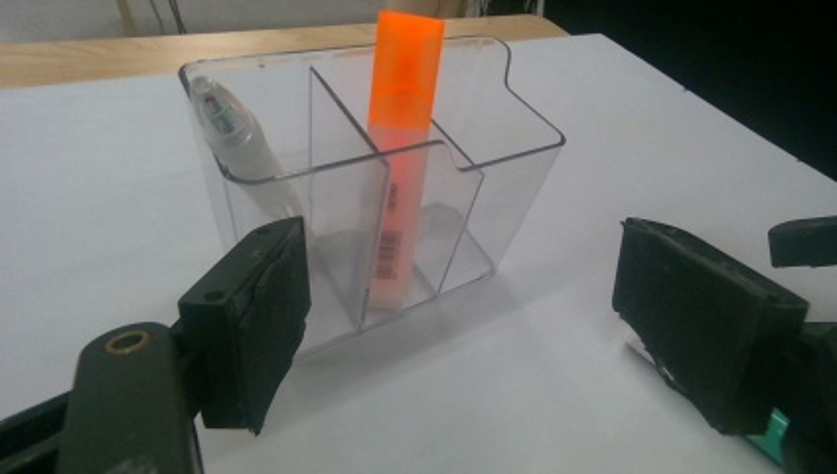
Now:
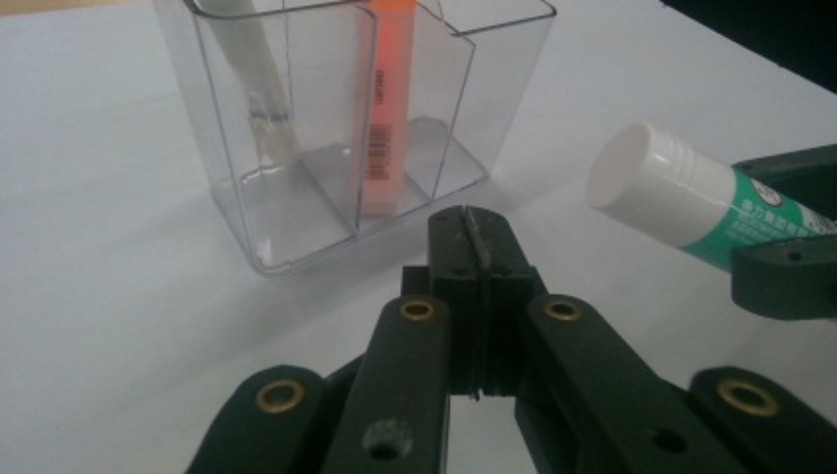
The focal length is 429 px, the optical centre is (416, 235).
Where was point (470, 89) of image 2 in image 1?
[479, 206]
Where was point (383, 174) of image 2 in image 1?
[391, 274]
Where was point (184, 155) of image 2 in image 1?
[208, 231]
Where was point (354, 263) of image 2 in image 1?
[356, 357]
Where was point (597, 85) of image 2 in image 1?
[611, 175]
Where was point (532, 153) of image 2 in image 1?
[540, 246]
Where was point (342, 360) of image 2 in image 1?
[334, 462]
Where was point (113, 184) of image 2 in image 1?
[139, 258]
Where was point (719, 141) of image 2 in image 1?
[731, 241]
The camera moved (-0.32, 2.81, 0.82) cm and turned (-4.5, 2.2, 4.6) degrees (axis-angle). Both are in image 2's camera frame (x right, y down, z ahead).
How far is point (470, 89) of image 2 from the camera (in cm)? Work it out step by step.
Match in image 1: (479, 206)
Lens distortion: small
Without the rotation = (479, 206) rotated by (4.5, -2.2, -4.6) degrees = (459, 168)
Shift in y = 168 − 89 = 79 px
Pixels from centre = 168 − 235 = -67 px
Depth = (focal length × move down − pixels from centre × move ahead) ÷ shift = (429 × 2.81 − (-67) × 0.82) ÷ 79 = (1205.49 − (-54.94)) ÷ 79 = 1260.43 ÷ 79 = 16.0 cm
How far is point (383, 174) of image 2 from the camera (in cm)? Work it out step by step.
Match in image 1: (391, 274)
Lens distortion: small
Without the rotation = (391, 274) rotated by (4.5, -2.2, -4.6) degrees = (376, 243)
Shift in y = 243 − 174 = 69 px
Pixels from centre = 243 − 235 = 8 px
Depth = (focal length × move down − pixels from centre × move ahead) ÷ shift = (429 × 2.81 − 8 × 0.82) ÷ 69 = (1205.49 − 6.56) ÷ 69 = 1198.93 ÷ 69 = 17.4 cm
